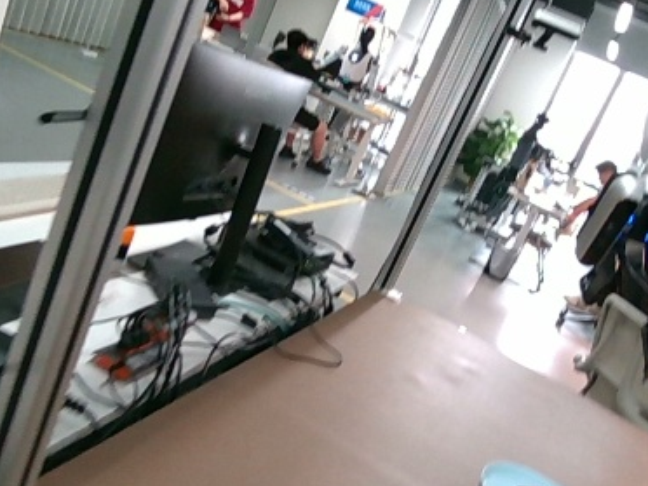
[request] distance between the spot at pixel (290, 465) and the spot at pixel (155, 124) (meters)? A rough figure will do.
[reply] 0.53 meters.
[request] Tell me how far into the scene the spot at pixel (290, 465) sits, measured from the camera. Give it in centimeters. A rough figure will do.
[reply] 86 centimeters.
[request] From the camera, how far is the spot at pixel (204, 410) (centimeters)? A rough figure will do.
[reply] 90 centimeters.
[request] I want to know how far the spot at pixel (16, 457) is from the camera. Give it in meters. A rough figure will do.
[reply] 0.56 meters.
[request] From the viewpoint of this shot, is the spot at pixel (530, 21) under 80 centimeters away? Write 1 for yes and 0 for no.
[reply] 0
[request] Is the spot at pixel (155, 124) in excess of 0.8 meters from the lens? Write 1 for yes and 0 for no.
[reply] 0
